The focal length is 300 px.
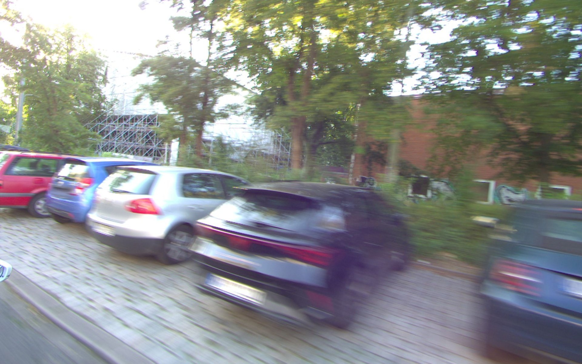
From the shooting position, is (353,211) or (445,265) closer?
(353,211)

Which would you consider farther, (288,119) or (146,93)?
(146,93)

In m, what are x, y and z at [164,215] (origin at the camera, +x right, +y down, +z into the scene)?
(-1.87, 0.36, 4.37)

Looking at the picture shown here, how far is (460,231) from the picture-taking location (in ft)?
21.1

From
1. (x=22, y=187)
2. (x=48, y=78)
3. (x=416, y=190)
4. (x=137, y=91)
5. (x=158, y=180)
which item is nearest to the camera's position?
(x=158, y=180)

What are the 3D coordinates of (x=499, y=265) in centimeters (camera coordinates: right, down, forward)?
(190, 66, 274)

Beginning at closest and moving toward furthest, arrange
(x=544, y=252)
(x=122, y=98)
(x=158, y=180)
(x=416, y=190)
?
1. (x=544, y=252)
2. (x=158, y=180)
3. (x=416, y=190)
4. (x=122, y=98)

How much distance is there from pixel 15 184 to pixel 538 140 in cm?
1595

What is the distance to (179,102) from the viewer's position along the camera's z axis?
10.8m

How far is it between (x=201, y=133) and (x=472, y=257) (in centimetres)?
943

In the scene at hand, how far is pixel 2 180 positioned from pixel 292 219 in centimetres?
723

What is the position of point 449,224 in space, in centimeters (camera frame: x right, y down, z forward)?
(350, 73, 666)

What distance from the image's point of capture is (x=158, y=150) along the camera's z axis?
3772 centimetres

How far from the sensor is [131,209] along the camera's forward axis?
4.29m

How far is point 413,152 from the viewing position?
22.5 metres

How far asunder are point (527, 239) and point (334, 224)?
1723 millimetres

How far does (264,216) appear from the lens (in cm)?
282

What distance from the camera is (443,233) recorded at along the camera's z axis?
665cm

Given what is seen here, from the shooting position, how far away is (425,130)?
702cm

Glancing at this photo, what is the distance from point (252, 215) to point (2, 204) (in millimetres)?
6795

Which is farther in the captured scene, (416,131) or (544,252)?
(416,131)

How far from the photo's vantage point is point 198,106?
34.8 feet

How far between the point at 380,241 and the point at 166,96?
25.7ft
